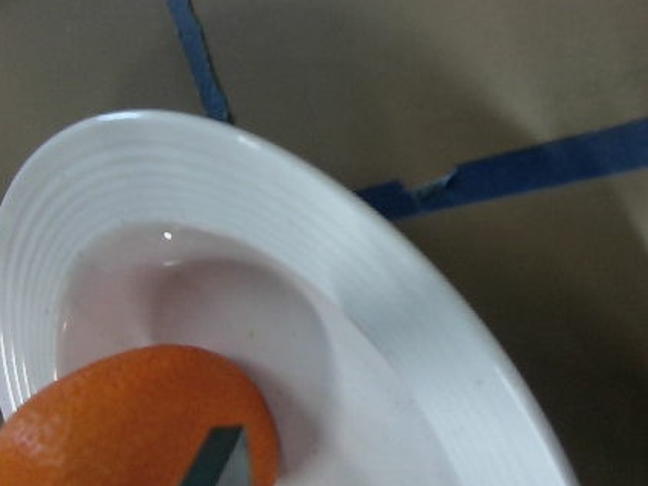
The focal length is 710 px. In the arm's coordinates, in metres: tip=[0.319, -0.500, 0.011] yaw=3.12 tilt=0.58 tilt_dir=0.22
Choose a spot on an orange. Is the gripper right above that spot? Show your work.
Orange: pixel (97, 450)
Going straight down, the gripper lands at: (460, 437)
Gap right in the image ≈ -0.072 m
Gap up in the image ≈ -0.004 m
Image right, in the arm's axes = (cos(yaw), sin(yaw)) = (cos(3.12), sin(3.12)) = (-1.000, 0.022)
Image up, in the arm's axes = (-sin(yaw), cos(yaw)) = (-0.022, -1.000)
Move = gap right · image right + gap up · image up = -0.072 · (-1.000, 0.022) + (-0.004) · (-0.022, -1.000) = (0.072, 0.002) m
Goal = tip + move = (0.319, -0.500) + (0.072, 0.002) = (0.391, -0.498) m
Length of the move = √(0.072² + 0.002²) = 0.072 m
Lined up (within 0.02 m)? 0.072 ≥ 0.02, so no
